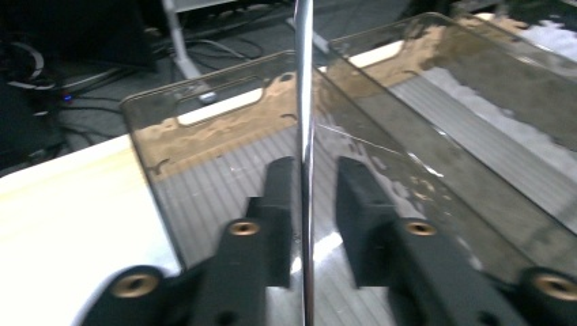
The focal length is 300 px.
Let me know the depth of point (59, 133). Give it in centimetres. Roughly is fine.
approximately 110 cm
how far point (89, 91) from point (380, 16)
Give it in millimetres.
approximately 1750 mm
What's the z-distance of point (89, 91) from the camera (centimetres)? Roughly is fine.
approximately 137 cm
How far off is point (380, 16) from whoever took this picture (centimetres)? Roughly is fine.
approximately 193 cm
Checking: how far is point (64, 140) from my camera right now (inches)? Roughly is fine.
approximately 45 in
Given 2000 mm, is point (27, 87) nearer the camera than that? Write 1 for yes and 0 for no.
1
